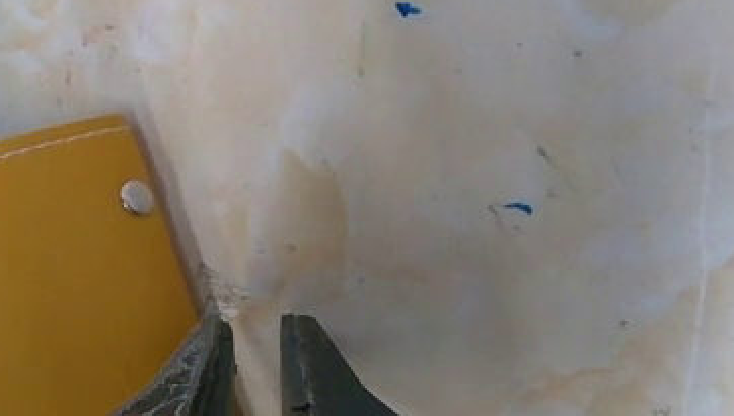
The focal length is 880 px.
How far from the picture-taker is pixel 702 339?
4.93 inches

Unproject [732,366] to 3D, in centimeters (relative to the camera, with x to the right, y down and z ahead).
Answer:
(5.0, 2.2, 12.4)

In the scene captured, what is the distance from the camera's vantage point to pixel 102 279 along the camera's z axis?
0.494 feet

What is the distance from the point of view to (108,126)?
0.155m

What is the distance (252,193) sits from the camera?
0.152 meters

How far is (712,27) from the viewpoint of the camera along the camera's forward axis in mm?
118

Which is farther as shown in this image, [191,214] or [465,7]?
[191,214]

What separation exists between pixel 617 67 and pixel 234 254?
0.072 metres

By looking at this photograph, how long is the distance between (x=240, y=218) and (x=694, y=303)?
0.243ft

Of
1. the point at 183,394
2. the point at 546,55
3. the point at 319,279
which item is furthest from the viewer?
the point at 319,279

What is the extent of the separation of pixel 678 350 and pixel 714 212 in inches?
0.79

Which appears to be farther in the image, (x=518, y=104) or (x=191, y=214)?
(x=191, y=214)

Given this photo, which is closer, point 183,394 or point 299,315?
point 183,394

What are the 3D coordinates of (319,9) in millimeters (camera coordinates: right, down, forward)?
(-8, -32, 141)

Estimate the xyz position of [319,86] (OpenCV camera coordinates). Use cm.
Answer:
(-0.8, -2.0, 14.3)

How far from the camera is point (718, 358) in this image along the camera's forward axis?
125 millimetres

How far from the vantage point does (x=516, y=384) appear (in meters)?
0.138

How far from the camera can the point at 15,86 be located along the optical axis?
171 mm

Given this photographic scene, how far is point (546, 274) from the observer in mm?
133

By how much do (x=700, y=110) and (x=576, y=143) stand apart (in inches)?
0.65

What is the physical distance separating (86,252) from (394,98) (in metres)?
0.060

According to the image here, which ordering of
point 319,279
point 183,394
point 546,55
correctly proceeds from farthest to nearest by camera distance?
point 319,279 > point 546,55 > point 183,394

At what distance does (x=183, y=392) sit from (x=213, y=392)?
0.049ft
